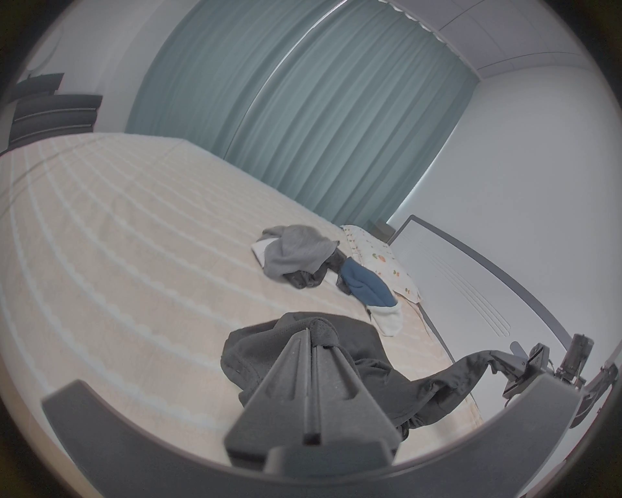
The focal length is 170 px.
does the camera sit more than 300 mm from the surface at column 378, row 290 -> Yes
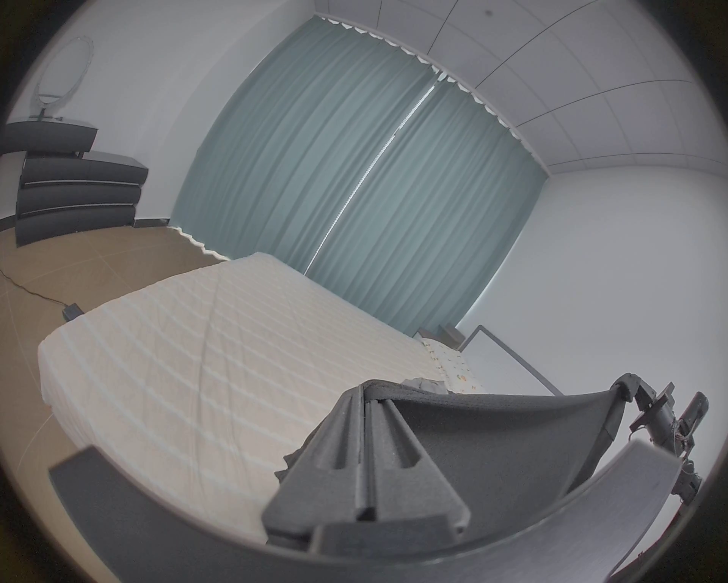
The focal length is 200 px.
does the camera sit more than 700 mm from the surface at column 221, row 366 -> No
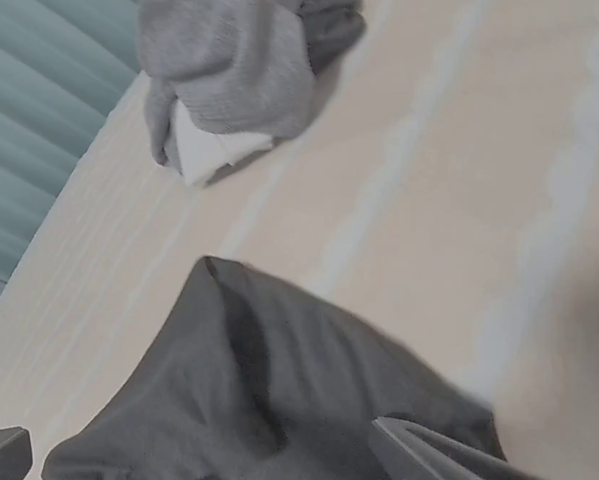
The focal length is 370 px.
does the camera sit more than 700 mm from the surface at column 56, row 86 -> Yes
